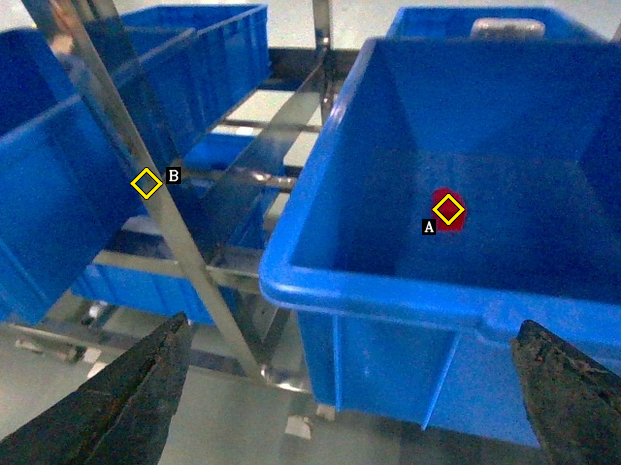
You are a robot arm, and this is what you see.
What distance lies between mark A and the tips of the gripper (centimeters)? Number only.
39.8
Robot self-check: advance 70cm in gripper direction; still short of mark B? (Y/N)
N.
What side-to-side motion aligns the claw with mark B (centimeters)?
left by 17.3
